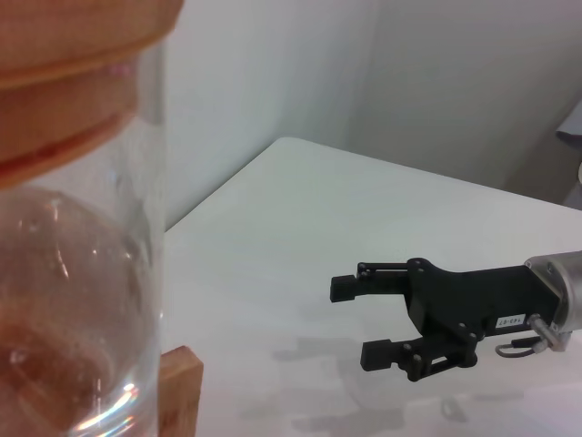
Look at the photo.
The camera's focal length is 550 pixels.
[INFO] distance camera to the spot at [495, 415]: 424 millimeters
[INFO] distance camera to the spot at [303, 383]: 428 millimeters
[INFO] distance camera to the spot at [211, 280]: 520 millimeters
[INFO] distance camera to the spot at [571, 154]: 1259 millimeters
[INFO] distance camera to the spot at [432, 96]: 1281 millimeters
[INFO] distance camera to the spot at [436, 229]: 654 millimeters
